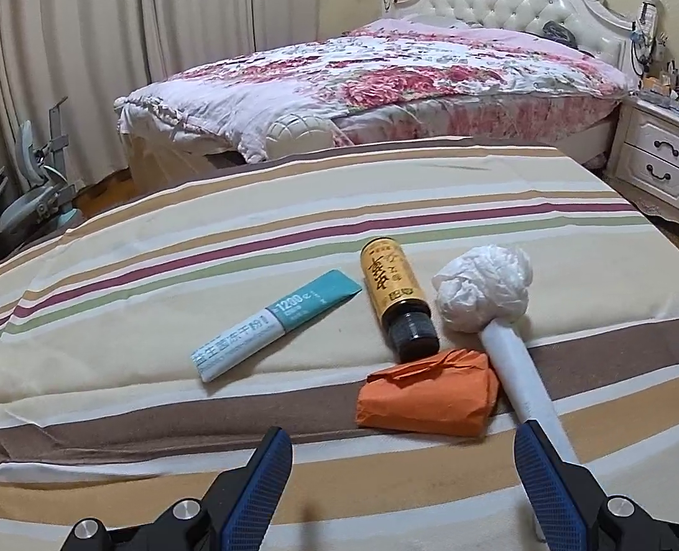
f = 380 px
Q: Range to the striped cloth at (148, 402) in centimeters? Just the number.
A: 16.2
Q: Depth reading at the yellow bottle at (394, 297) in centimeters? Just the number.
A: 16.6
Q: Which of the two, the white-grey sachet at (525, 381) or the teal-white sachet at (273, 328), is further from the camera?
A: teal-white sachet
Q: If I'm looking through this camera, how far away is the spot at pixel (309, 328) in centimeters? Just the number.
A: 18.6
Q: Let me know the depth of the orange wrapper at (428, 393). Answer in centimeters. Just the number.
A: 13.5
Q: How far off is the crumpled white bag at (484, 287) from whoever took this picture in centimeters? Just the number.
A: 15.2
Q: Are the camera and the spot at pixel (409, 418) separated by more than 20 centimetres? Answer yes or no.
A: No.
Q: Give me the depth of the spot at pixel (474, 141). Answer in centimeters. Just the number.
A: 36.4
